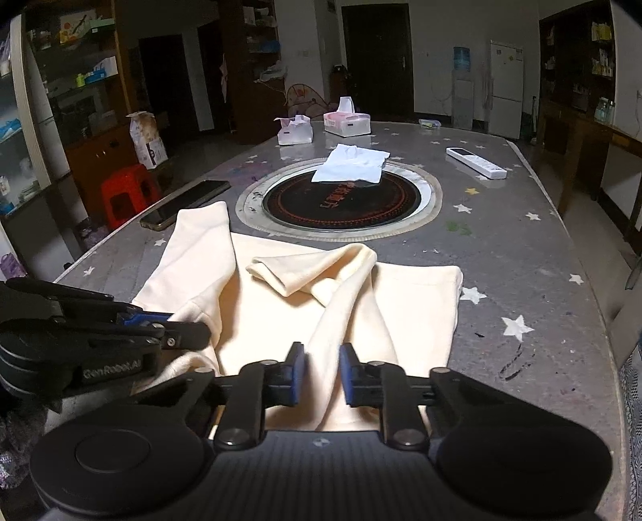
Question: Depth of point (427, 249) from the viewer?
Answer: 304 mm

Question: So how far away from us is point (391, 247) in this picture?
Answer: 313 mm

Question: At what distance from the camera does point (82, 304) appear?
Answer: 146 mm

